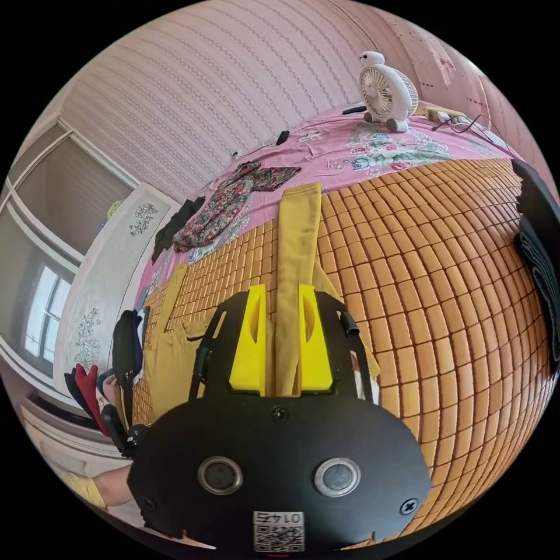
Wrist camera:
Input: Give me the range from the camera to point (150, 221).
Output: 102.3 centimeters
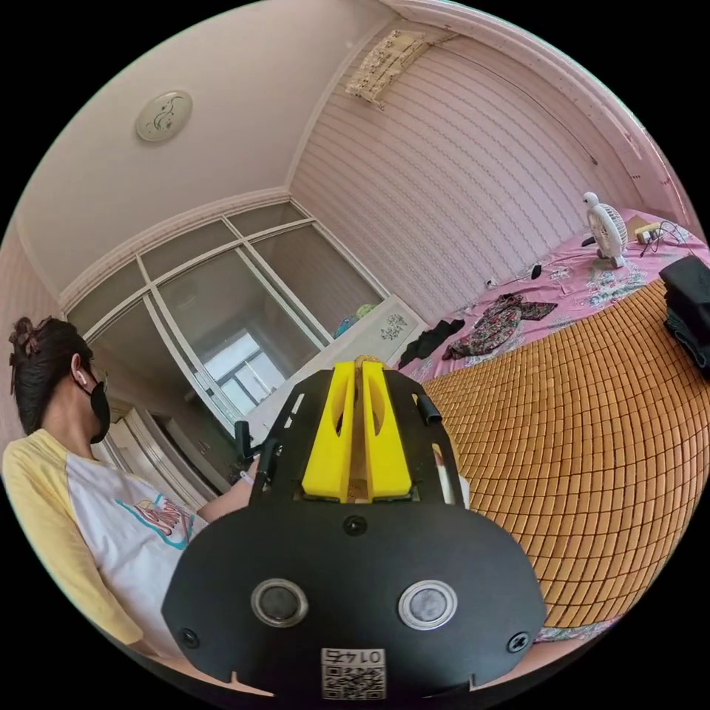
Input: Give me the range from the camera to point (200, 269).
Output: 130.0 centimeters
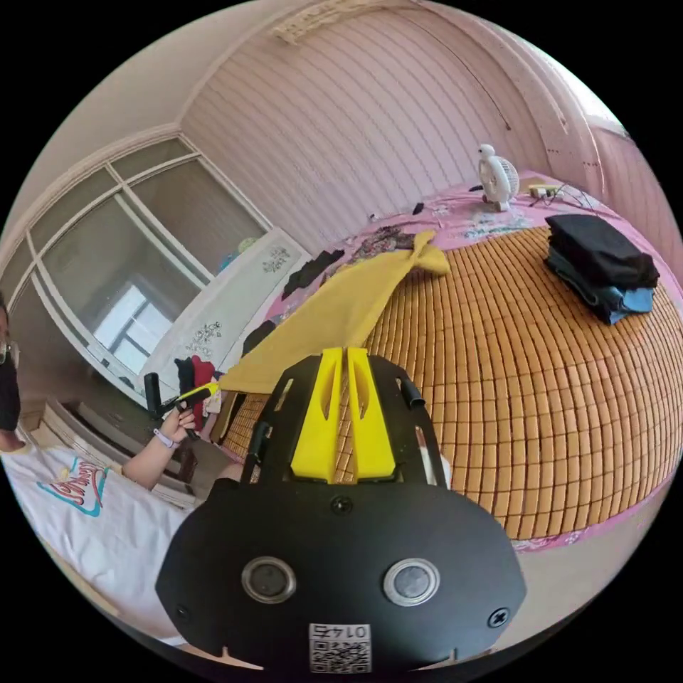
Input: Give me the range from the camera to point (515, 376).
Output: 25.4 centimeters
